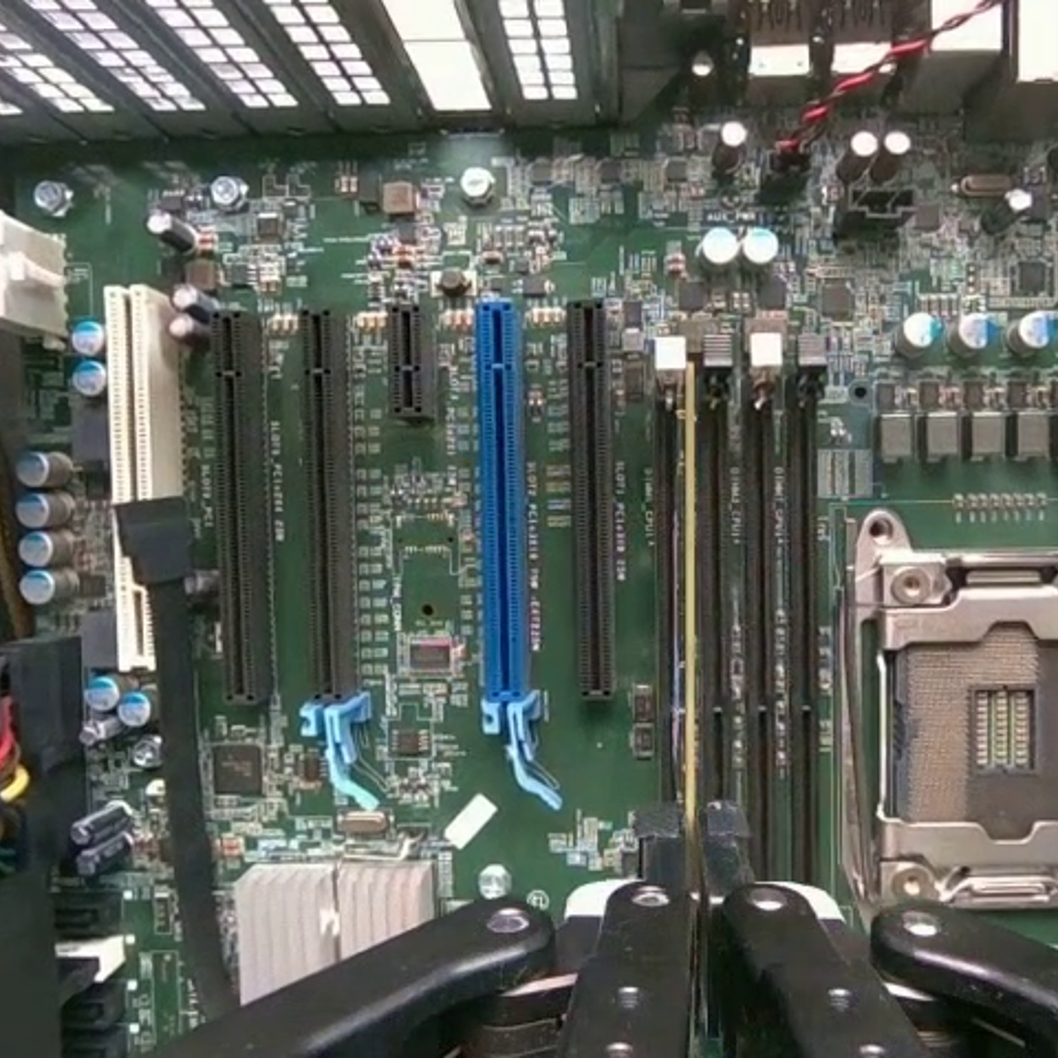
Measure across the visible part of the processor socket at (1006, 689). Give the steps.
True size ≈ 8.3 cm
Endpoints: (1005, 553), (1008, 907)
Size in pixels = √((1008 - 1005)² + (907 - 553)²) = 354 px
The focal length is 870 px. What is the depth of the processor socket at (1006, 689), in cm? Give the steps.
Depth = focal length × true size / size in pixels = 870 × 8.3 / 354 = 20.4 cm
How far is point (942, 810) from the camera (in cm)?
20.2
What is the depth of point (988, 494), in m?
0.202
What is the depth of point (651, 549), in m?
0.204
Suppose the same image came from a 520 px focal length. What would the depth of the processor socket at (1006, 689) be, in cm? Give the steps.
Depth = focal length × true size / size in pixels = 520 × 8.3 / 354 = 12.2 cm
